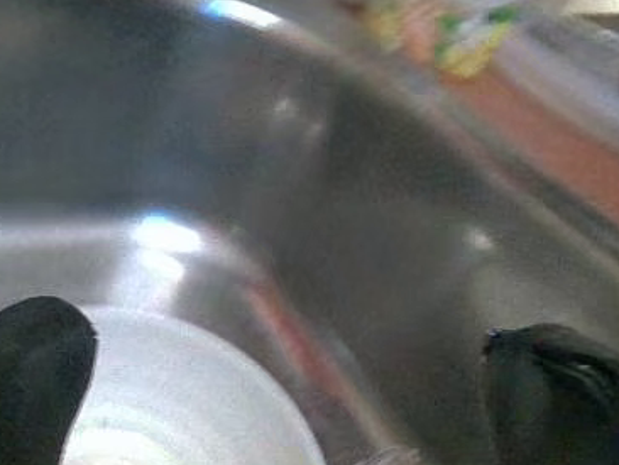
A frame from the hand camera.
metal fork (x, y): No metal fork visible.
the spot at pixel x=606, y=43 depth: 477 millimeters.
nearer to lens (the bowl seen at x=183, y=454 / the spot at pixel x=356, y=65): The bowl seen at x=183, y=454.
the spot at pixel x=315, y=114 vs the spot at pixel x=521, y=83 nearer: The spot at pixel x=315, y=114.
